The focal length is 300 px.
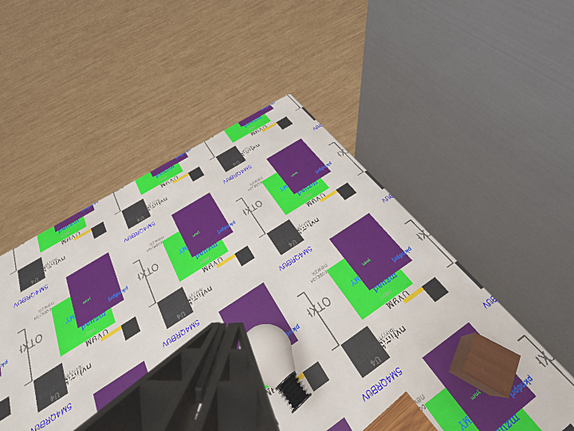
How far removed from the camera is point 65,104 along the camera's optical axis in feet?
5.824

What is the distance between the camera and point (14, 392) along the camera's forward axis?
1.165 ft

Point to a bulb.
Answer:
[277, 363]

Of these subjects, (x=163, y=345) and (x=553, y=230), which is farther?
(x=553, y=230)

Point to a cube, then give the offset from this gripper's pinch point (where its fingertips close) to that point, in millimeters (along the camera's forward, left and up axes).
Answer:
(485,365), offset (148, -201, -88)

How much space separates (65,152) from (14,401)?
159.3 centimetres

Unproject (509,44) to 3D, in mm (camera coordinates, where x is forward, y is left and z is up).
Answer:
(337, -249, 191)

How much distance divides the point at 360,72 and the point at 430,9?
1.255 meters

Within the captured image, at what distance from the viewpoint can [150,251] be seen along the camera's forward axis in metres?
0.417

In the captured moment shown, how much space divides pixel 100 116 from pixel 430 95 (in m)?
1.781

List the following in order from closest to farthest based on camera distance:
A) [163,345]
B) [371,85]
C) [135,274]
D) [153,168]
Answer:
[163,345]
[135,274]
[371,85]
[153,168]

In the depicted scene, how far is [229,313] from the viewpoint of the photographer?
1.187 feet

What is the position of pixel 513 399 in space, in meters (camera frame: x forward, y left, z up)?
(0.286, -0.215, -0.174)

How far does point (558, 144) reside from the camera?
35.0 centimetres

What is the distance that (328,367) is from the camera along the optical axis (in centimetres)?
32.0

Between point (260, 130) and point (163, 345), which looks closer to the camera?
point (163, 345)

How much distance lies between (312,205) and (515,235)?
1.114 ft

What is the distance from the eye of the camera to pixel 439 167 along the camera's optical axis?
55.1cm

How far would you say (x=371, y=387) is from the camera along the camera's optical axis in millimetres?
307
